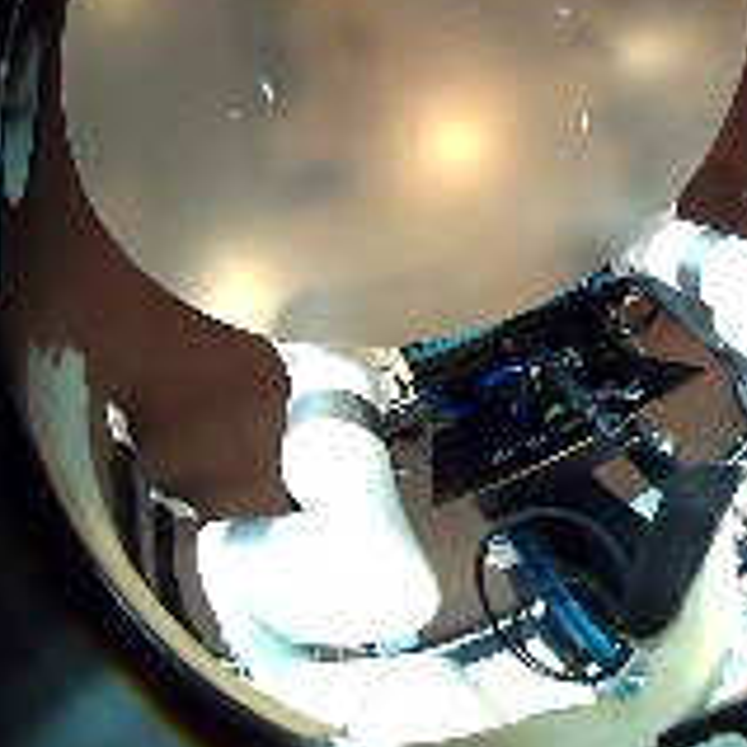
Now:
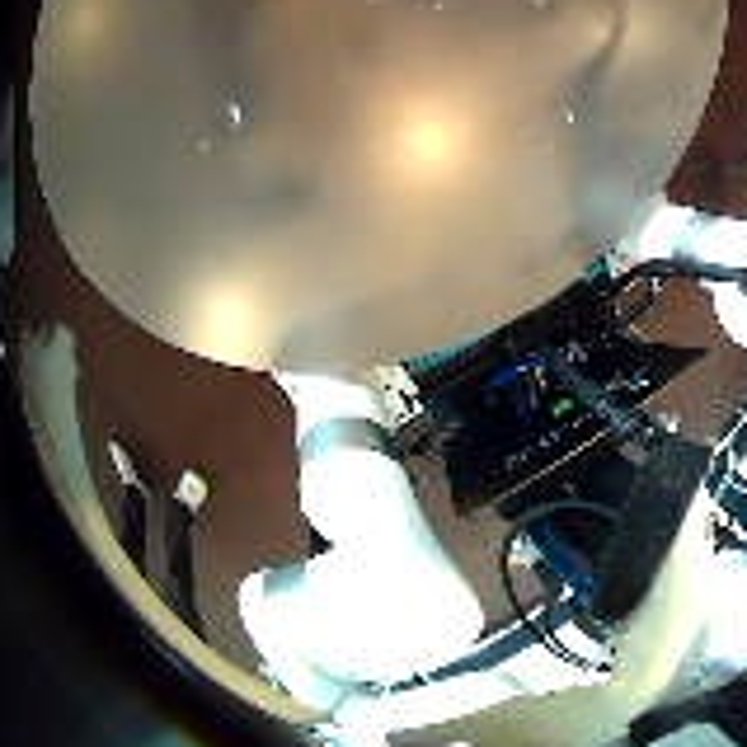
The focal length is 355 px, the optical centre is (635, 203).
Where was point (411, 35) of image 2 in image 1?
[443, 34]
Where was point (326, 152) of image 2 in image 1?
[352, 136]
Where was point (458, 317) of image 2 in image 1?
[461, 308]
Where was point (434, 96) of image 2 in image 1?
[461, 93]
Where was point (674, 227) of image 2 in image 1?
[681, 244]
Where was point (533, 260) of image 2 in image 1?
[540, 261]
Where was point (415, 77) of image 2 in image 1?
[444, 75]
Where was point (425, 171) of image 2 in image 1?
[447, 163]
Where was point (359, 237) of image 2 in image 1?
[375, 220]
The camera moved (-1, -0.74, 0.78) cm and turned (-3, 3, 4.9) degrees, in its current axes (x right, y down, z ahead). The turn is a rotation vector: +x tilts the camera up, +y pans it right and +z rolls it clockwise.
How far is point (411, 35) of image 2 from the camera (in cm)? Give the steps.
In image 1: (443, 34)
Lens distortion: too large to triangulate
Depth ~ 24.5 cm
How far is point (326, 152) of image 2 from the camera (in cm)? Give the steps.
In image 1: (352, 136)
Lens distortion: too large to triangulate
Depth ~ 22.0 cm
